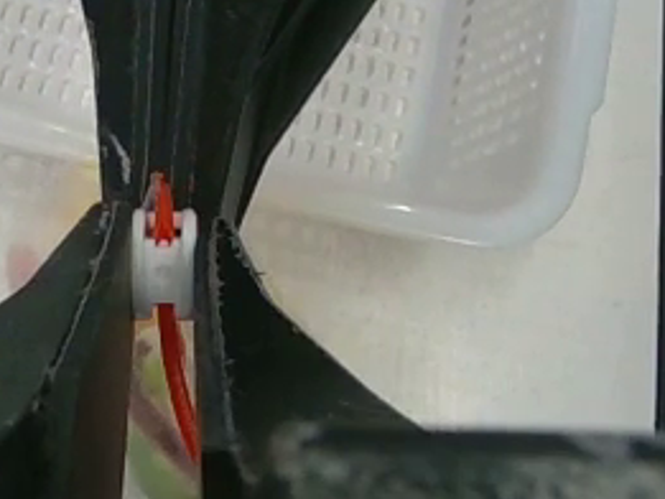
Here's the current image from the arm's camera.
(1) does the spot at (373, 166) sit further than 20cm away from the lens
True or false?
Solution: true
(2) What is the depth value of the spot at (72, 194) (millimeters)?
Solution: Its depth is about 436mm.
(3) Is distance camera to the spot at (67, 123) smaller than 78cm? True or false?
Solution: true
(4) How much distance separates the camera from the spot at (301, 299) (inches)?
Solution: 17.6in, roughly.
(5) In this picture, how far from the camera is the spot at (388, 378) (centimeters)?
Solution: 44.6cm or so.
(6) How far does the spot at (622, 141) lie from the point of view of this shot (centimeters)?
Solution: Estimated at 48.8cm.
